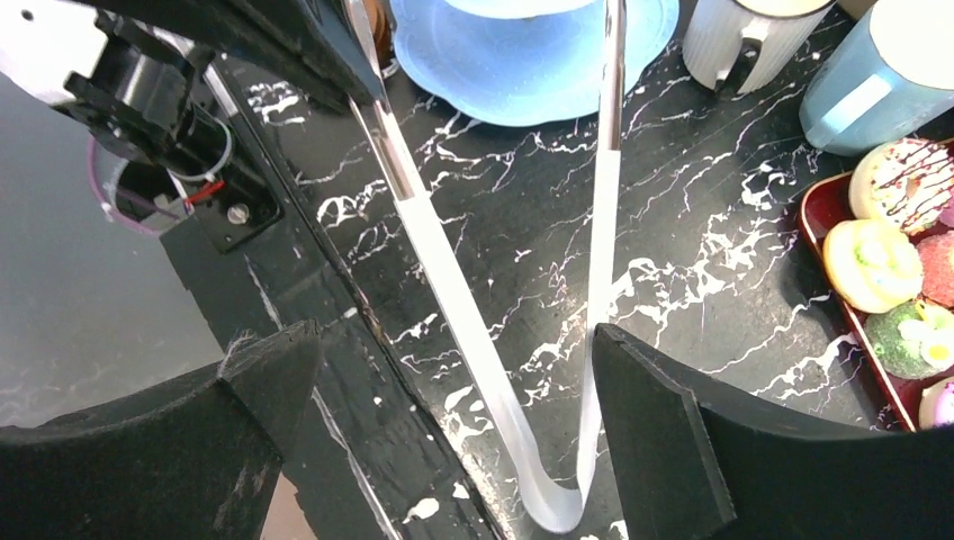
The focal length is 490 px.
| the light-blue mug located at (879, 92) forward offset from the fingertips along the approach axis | 0.198 metres |
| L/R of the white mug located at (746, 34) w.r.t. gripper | right |
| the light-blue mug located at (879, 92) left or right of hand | right |
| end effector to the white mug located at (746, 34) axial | 0.268 metres |
